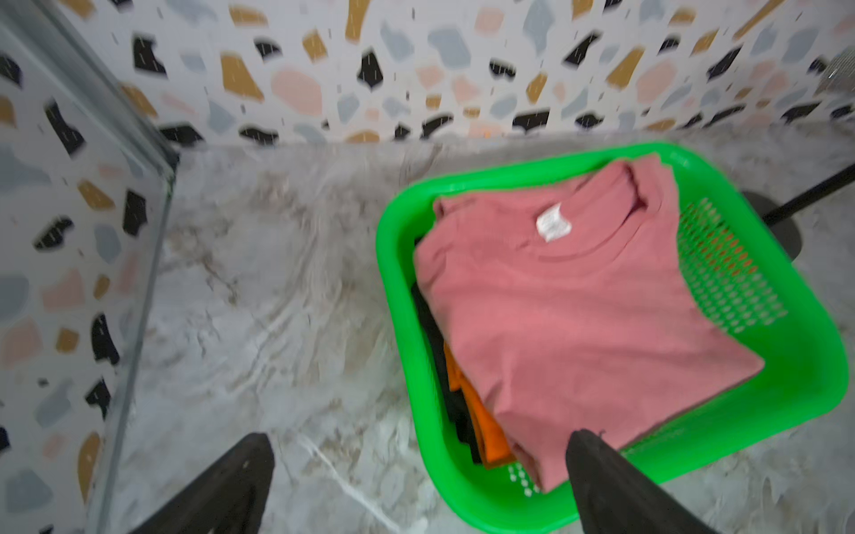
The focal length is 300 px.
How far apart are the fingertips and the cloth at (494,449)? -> About 16.8 cm
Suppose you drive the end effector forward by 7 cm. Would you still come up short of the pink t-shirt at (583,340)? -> Yes
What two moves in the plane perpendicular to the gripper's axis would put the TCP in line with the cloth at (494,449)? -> 5.6 cm to the right; 13.1 cm down
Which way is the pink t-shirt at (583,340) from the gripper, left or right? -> Right
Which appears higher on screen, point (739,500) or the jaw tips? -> The jaw tips
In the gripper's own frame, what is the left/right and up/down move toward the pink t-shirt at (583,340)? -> 14.3 cm to the right; 8.0 cm down
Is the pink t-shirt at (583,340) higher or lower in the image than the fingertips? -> Higher
